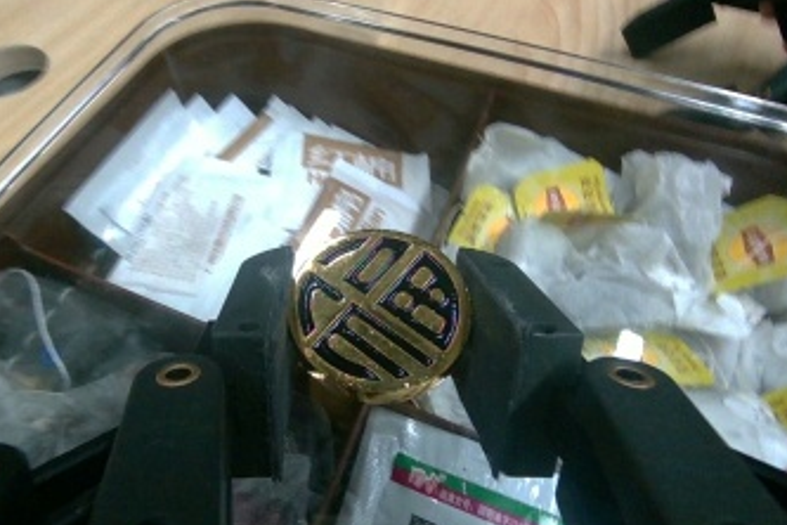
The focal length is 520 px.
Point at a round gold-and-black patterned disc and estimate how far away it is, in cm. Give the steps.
Pixel: (379, 299)
Edges: (321, 254), (441, 374)
Size in pixels = √((441 − 321)² + (374 − 254)²) = 170 px
Actual size ≈ 3.1 cm
Distance from the camera = focal length × actual size ÷ size in pixels = 520 × 3.1 ÷ 170 = 9.5 cm
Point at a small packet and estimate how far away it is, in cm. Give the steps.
Pixel: (769, 247)
Edges: (756, 199), (773, 282)
Size in pixels = √((773 − 756)² + (282 − 199)²) = 85 px
Actual size ≈ 2.8 cm
Distance from the camera = focal length × actual size ÷ size in pixels = 520 × 2.8 ÷ 85 = 17.1 cm
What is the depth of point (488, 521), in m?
0.119
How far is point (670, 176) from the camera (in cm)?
16.4
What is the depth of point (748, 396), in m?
0.142
